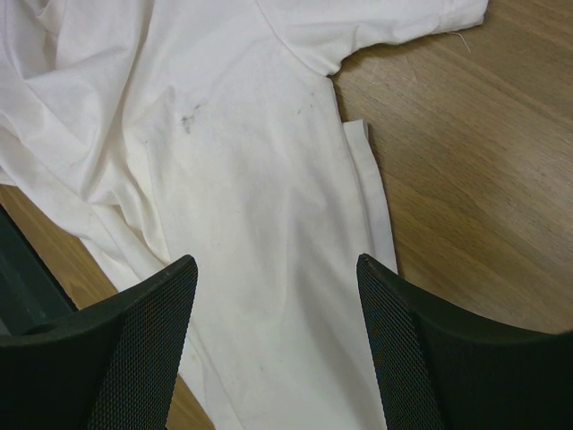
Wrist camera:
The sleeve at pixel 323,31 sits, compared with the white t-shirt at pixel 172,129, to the right in the photo.
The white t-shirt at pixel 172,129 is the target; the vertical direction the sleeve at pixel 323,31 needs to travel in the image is down.
